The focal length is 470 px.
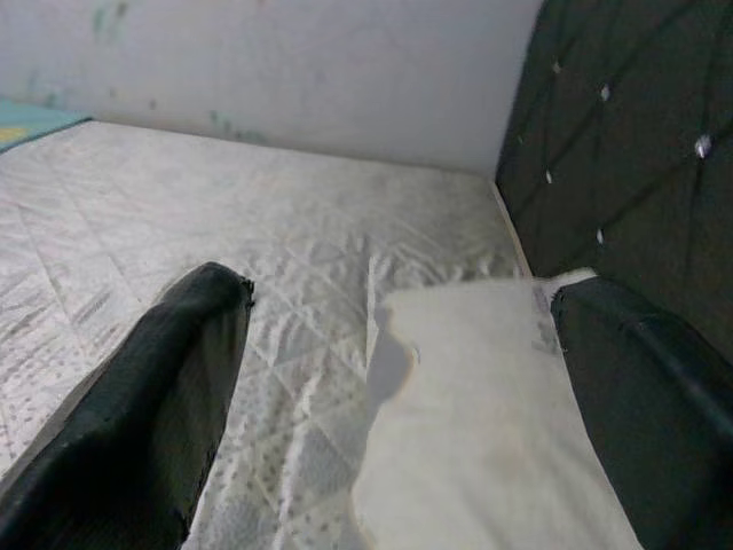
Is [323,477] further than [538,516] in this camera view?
Yes

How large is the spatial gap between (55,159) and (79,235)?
1.320 feet

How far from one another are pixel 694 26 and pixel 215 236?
802 millimetres

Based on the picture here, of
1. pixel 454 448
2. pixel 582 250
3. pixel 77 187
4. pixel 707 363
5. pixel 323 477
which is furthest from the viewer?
pixel 77 187

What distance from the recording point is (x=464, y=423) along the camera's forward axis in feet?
1.336

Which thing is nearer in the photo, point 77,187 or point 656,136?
point 656,136

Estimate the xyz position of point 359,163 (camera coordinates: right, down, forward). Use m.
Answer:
(-0.017, -0.299, 1.336)

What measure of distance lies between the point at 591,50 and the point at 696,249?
1.570 ft

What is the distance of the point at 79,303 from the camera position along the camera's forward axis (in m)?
0.716

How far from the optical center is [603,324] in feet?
0.274

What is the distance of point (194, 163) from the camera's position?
3.998ft

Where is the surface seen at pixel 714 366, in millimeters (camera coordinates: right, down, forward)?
(49, 14, 65)

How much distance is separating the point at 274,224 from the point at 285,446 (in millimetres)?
542

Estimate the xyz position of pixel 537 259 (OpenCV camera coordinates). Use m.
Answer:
(0.334, -0.018, 0.907)

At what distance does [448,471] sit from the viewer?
0.374 metres

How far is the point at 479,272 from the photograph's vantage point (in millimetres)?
914

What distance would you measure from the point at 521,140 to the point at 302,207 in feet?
1.784

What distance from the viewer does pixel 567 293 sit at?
3.92 inches

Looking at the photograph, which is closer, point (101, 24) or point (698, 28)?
point (698, 28)

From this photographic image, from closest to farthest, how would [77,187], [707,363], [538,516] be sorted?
1. [707,363]
2. [538,516]
3. [77,187]

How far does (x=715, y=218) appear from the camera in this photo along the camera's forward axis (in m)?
0.463

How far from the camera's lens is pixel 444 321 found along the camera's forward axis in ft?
1.799

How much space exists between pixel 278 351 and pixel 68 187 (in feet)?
2.298
